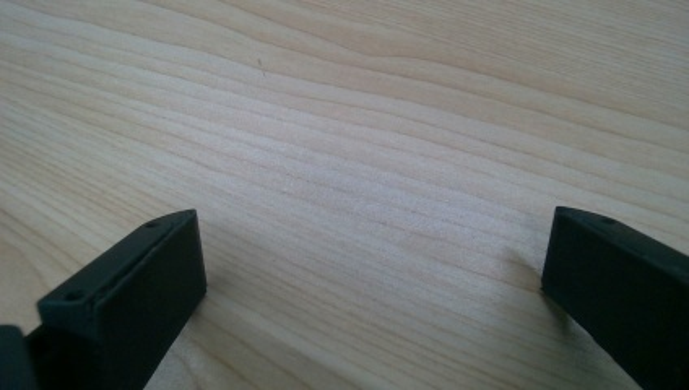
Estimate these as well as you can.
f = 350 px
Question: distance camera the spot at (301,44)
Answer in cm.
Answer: 16.7 centimetres

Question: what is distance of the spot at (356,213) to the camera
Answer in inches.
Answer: 5.1 inches

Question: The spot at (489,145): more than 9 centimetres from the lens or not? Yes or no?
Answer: Yes

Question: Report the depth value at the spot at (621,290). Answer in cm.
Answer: 6.8 centimetres

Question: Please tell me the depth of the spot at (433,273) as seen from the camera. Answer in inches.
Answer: 4.7 inches

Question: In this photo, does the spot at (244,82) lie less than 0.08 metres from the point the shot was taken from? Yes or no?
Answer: No

